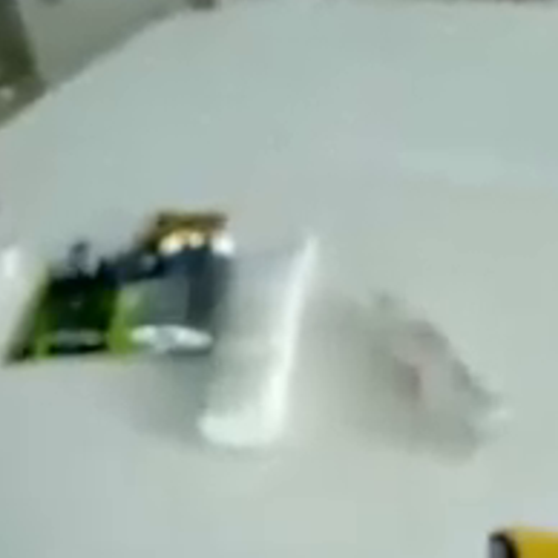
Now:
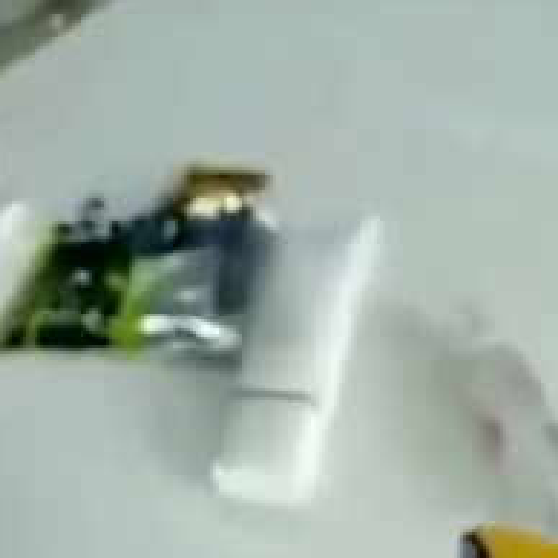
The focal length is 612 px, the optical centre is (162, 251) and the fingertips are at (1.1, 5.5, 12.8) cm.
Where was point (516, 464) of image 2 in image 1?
[430, 400]
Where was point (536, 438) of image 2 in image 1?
[447, 379]
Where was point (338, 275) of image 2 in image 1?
[287, 284]
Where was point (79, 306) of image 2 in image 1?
[76, 325]
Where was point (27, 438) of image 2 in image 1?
[45, 427]
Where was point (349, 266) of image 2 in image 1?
[295, 276]
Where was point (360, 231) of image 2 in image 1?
[303, 249]
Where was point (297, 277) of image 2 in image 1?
[253, 289]
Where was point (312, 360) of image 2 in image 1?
[269, 351]
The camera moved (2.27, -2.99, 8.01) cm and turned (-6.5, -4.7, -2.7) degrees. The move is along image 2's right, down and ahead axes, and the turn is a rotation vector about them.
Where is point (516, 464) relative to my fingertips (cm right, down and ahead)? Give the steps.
Match in image 1: (430, 400)
Lens distortion: too large to triangulate
Estimated depth: about 19.1 cm
Right of the camera: about 13.2 cm
Down from the camera: about 8.0 cm
Offset = (right, down, depth) - fingertips = (13.2, 8.0, 19.1) - (1.1, 5.5, 12.8) = (12.1, 2.5, 6.3) cm
Between the fingers? no
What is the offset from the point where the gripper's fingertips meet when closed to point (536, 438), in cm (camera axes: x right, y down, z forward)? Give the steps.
Match in image 1: (447, 379)
Lens distortion: too large to triangulate
Estimated depth: about 18.4 cm
Right of the camera: about 13.5 cm
Down from the camera: about 6.8 cm
Offset = (right, down, depth) - fingertips = (13.5, 6.8, 18.4) - (1.1, 5.5, 12.8) = (12.4, 1.3, 5.6) cm
Between the fingers? no
